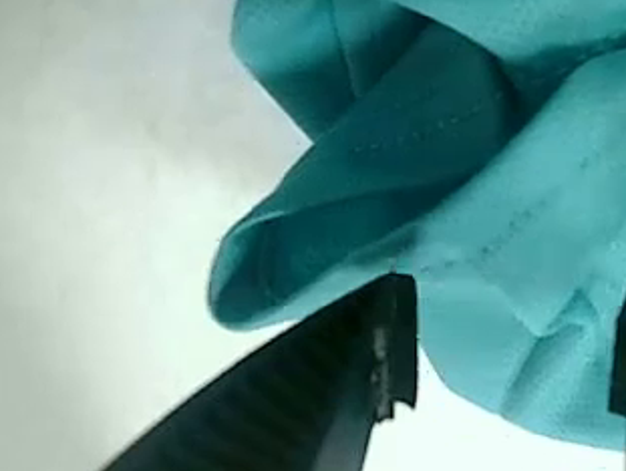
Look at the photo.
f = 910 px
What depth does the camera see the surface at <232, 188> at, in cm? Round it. 19 centimetres
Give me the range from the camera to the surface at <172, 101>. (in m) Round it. 0.18 metres
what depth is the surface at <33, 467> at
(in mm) 245 millimetres
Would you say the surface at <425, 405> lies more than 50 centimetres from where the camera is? no
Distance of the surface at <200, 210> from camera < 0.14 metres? no
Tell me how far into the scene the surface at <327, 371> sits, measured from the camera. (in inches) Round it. 4 inches
